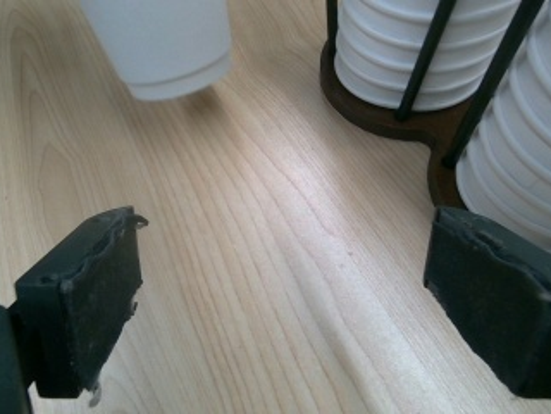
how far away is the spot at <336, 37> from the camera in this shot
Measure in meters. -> 0.224
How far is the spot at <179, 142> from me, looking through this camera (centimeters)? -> 23.3
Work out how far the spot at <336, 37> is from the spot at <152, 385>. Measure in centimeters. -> 21.2
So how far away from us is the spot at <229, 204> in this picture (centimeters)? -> 20.9
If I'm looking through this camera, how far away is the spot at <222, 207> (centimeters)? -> 20.8
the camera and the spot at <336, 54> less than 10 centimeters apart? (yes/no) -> No
